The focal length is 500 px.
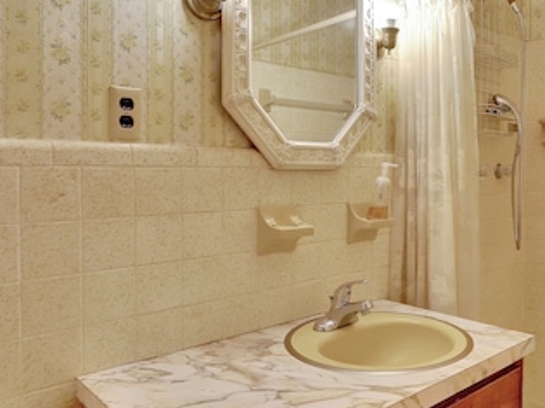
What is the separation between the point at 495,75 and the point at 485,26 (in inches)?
9.0

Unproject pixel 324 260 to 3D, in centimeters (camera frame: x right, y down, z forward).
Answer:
(17, 18, 158)

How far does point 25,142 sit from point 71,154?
3.5 inches

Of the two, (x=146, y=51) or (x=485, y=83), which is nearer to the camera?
(x=146, y=51)

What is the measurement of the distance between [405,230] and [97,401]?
3.72ft

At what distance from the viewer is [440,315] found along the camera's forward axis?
151 centimetres

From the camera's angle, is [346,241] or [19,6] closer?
[19,6]

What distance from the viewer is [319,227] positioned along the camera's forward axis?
156cm

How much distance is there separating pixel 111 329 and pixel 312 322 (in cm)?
54

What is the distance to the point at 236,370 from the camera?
3.79ft

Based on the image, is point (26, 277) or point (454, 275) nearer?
point (26, 277)

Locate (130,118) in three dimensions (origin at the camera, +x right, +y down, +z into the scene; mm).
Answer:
(-320, -203, 1212)

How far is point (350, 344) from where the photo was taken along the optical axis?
55.7 inches

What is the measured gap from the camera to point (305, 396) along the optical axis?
39.2 inches

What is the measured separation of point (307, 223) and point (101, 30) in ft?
2.48

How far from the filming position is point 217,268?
1.36 metres

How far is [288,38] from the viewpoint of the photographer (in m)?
1.45

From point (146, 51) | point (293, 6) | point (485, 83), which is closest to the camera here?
point (146, 51)

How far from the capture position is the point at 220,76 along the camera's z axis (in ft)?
4.42

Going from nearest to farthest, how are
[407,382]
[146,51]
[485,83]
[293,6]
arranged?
1. [407,382]
2. [146,51]
3. [293,6]
4. [485,83]

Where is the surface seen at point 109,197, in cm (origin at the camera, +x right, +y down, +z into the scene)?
(-36, -2, 119)

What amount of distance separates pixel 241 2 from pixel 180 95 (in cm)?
30

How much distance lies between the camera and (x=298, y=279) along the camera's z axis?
1.52 metres
